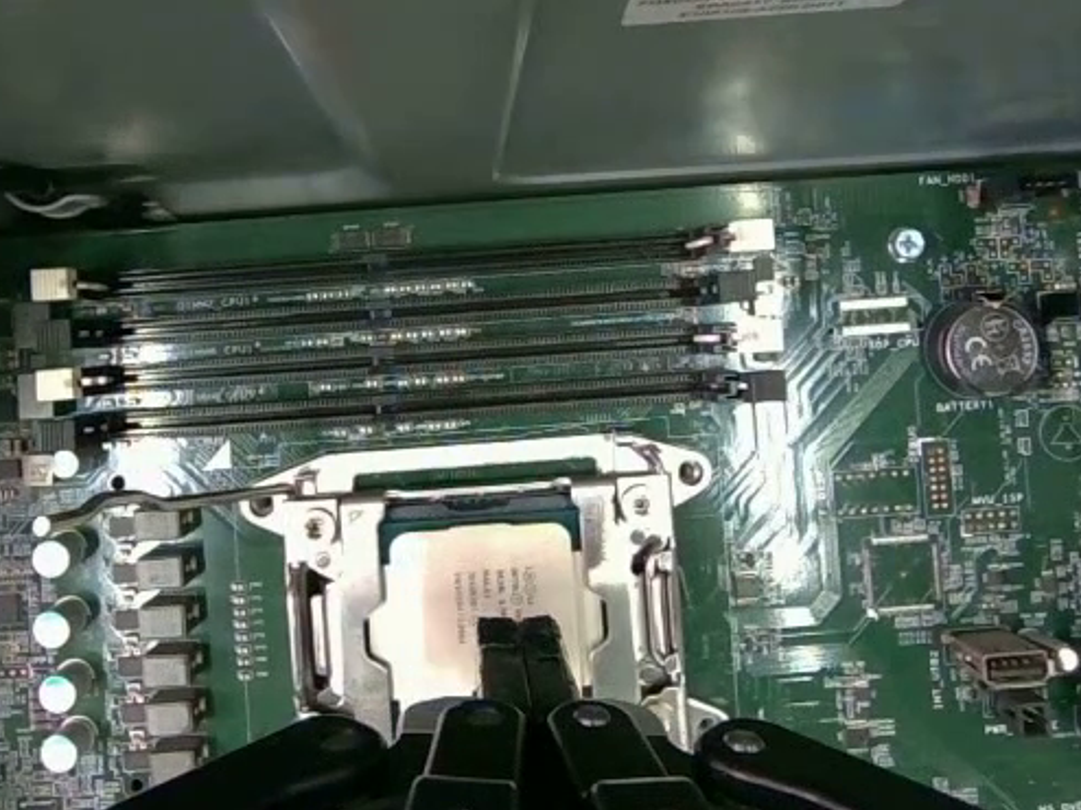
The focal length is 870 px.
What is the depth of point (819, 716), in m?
0.188
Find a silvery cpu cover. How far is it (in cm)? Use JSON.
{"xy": [480, 473], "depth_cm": 18.9}
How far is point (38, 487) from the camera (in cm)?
19.1
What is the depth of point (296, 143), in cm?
14.6
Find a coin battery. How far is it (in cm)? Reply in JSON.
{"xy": [979, 342], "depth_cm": 18.5}
